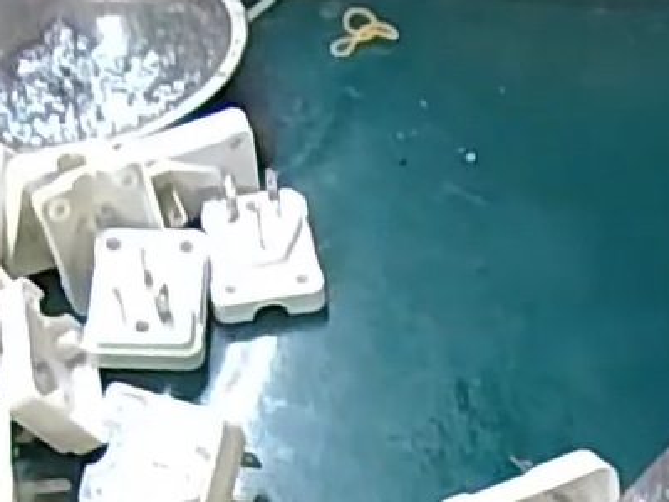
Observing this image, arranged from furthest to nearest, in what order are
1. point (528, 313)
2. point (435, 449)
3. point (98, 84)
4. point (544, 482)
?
point (98, 84), point (528, 313), point (435, 449), point (544, 482)

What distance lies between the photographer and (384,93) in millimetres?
456

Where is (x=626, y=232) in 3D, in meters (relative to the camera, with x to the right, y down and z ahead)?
(0.100, -0.006, 0.395)

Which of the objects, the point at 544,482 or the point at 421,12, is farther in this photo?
the point at 421,12

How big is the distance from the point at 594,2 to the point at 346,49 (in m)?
0.11

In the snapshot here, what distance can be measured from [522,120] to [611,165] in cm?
4.1

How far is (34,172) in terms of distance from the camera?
1.171 ft

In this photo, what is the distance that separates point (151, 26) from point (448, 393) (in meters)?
0.22

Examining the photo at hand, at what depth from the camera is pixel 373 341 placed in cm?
36.5

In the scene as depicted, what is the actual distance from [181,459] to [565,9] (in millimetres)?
275

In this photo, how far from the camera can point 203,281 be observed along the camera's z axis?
367 millimetres

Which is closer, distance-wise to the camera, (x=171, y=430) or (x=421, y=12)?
(x=171, y=430)

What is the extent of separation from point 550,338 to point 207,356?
0.360 ft

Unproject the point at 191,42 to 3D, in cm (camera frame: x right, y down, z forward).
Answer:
(-5.7, -8.3, 45.8)

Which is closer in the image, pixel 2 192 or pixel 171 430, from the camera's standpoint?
pixel 171 430

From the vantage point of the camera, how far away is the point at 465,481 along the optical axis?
32.6 cm

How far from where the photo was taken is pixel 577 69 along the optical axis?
463 millimetres

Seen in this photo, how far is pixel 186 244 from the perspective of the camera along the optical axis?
37.1 cm

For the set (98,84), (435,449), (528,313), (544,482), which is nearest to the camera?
(544,482)

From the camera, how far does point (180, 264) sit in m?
0.37

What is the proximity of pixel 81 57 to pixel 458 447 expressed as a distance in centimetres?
24.0

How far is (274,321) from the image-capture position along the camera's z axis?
37.5 cm

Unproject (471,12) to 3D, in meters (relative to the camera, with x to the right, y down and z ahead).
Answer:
(0.059, -0.102, 0.493)
